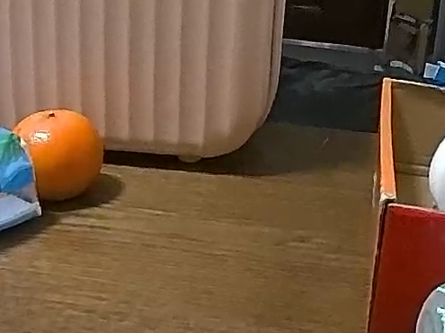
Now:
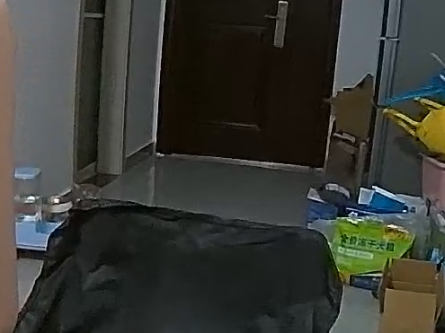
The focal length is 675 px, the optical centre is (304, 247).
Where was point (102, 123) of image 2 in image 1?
hidden
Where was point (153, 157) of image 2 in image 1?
hidden
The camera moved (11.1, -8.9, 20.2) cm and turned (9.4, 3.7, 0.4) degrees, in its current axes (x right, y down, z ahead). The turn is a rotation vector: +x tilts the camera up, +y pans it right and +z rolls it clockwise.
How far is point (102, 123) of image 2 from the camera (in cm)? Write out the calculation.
Match in image 1: hidden, so can't triangulate
Depth by eye ≈ 380.2 cm
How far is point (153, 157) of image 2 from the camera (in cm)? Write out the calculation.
Match in image 1: hidden, so can't triangulate
Depth by eye ≈ 468.2 cm
